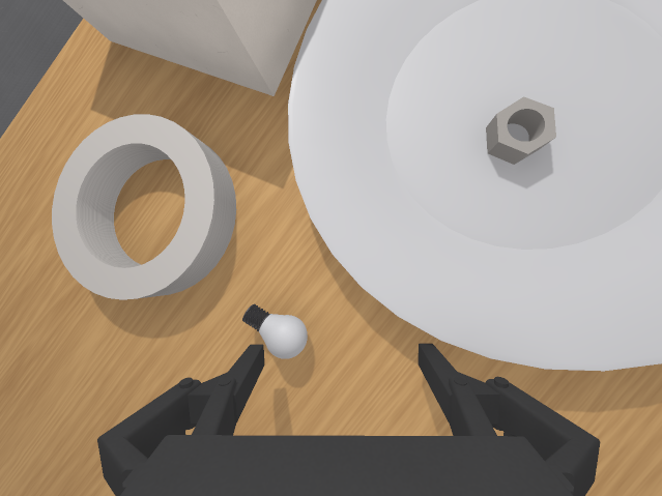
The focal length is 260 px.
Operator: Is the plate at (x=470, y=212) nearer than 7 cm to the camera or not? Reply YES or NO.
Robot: NO
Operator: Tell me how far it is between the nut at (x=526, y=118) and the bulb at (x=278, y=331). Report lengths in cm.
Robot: approx. 17.1 cm
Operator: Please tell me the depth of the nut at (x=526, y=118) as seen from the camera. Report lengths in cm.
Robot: approx. 13.6 cm
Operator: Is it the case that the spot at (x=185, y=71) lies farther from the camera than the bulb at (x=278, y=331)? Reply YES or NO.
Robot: YES
